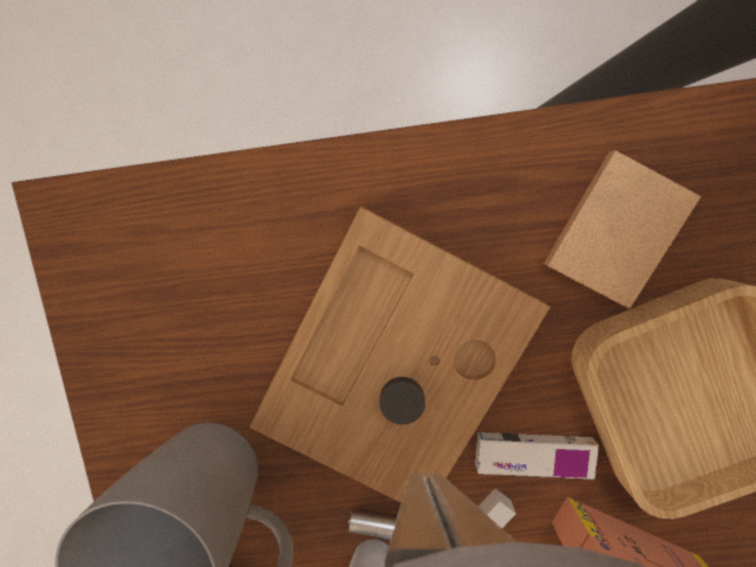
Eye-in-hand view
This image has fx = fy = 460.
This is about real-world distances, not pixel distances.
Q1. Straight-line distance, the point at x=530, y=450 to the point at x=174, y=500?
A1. 25.5 cm

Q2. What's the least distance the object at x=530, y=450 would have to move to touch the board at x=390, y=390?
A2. 0.9 cm

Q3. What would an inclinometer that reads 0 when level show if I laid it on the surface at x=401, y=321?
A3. 0°

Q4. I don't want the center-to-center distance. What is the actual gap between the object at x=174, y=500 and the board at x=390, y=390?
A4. 1.9 cm

